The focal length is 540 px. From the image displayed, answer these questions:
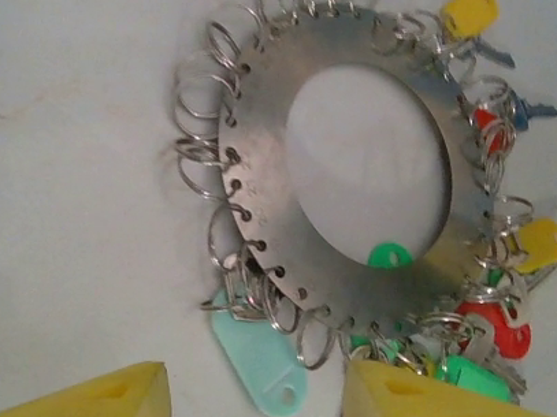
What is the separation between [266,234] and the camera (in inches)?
7.61

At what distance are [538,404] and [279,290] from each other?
0.150 metres

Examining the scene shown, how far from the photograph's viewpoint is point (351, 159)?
0.223 m

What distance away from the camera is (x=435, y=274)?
0.228m

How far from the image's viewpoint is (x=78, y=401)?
7.6cm

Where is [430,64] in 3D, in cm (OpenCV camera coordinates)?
(7.1, -6.8, 25.5)

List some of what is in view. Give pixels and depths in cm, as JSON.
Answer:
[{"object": "pale teal tag", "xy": [260, 357], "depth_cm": 18.7}]

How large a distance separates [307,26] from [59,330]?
0.492 feet

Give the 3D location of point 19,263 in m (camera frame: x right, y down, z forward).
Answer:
(-0.075, 0.016, 0.152)

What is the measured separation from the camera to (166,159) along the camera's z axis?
0.181m

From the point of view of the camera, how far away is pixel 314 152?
0.214 metres

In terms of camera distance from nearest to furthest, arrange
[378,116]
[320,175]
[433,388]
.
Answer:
[433,388]
[320,175]
[378,116]

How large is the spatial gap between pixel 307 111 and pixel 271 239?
0.056 m

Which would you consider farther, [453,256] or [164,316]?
[453,256]

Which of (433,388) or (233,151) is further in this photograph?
(233,151)

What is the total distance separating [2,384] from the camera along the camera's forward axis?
5.73 inches

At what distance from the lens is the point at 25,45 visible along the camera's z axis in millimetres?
162

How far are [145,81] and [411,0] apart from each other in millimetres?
145
